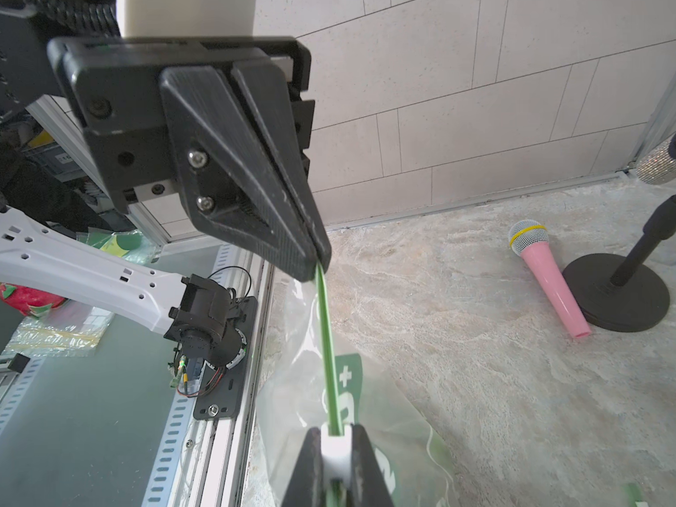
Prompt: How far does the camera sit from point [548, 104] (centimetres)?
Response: Roughly 53.7 centimetres

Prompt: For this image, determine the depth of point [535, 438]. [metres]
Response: Roughly 0.337 metres

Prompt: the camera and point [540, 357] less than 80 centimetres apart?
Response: Yes

